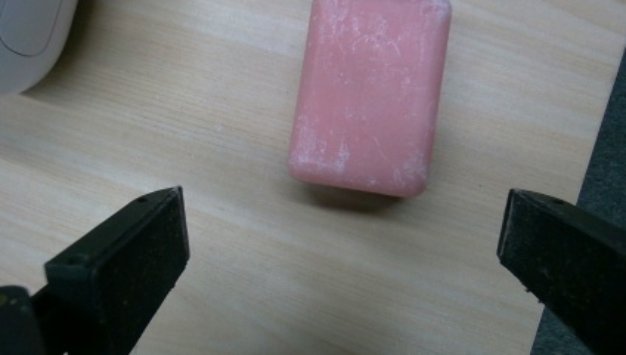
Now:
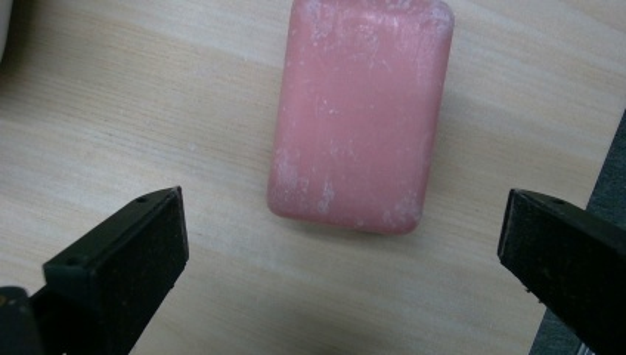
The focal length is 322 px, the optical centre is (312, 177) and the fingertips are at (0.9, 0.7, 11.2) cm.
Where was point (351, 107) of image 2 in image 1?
[364, 78]
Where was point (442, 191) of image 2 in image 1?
[446, 167]
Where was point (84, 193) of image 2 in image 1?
[118, 170]
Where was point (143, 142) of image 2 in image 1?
[175, 124]
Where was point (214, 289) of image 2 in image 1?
[232, 261]
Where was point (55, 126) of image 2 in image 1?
[97, 110]
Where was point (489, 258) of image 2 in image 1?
[494, 231]
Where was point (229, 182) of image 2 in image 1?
[251, 159]
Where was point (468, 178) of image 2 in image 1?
[470, 155]
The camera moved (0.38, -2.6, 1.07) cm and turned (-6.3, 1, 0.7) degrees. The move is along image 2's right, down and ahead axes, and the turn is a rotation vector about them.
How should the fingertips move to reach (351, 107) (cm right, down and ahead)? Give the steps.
Same point in image 1: (364, 78)
Lens distortion: small
Corrected for the turn = (364, 78) rotated by (6.3, -1, -0.7) degrees = (359, 37)
Disparity in y = 37 − 107 = -70 px
Pixels from centre = 37 − 177 = -140 px
Depth = (focal length × move down − pixels from centre × move ahead) / disparity = (322 × (-2.6) − (-140) × 1.07) / (-70) = (-837.2 − (-149.8)) / (-70) = -687.4 / (-70) = 9.8 cm
Right of the camera = (x − centre x) × depth / focal length = (351 − 312) × 9.8 / 322 = 1.2 cm
Down from the camera = (y − centre y) × depth / focal length = (107 − 177) × 9.8 / 322 = -2.1 cm
From the fingertips = (right, down, depth) − fingertips = (1.2, -2.1, 9.8) − (0.9, 0.7, 11.2) = (0.3, -2.8, -1.4) cm
Is that point where the fingertips would close? no
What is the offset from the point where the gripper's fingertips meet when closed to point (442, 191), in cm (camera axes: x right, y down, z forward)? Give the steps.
Same point in image 1: (446, 167)
Lens distortion: small
Corrected for the turn = (446, 167) rotated by (6.3, -1, -0.7) degrees = (440, 130)
Disparity in y = 130 − 191 = -61 px
Pixels from centre = 130 − 177 = -47 px
Depth = (focal length × move down − pixels from centre × move ahead) / disparity = (322 × (-2.6) − (-47) × 1.07) / (-61) = (-837.2 − (-50.29)) / (-61) = -786.91 / (-61) = 12.9 cm
Right of the camera = (x − centre x) × depth / focal length = (442 − 312) × 12.9 / 322 = 5.2 cm
Down from the camera = (y − centre y) × depth / focal length = (191 − 177) × 12.9 / 322 = 0.6 cm
From the fingertips = (right, down, depth) − fingertips = (5.2, 0.6, 12.9) − (0.9, 0.7, 11.2) = (4.3, -0.1, 1.7) cm
Is that point where the fingertips would close? no
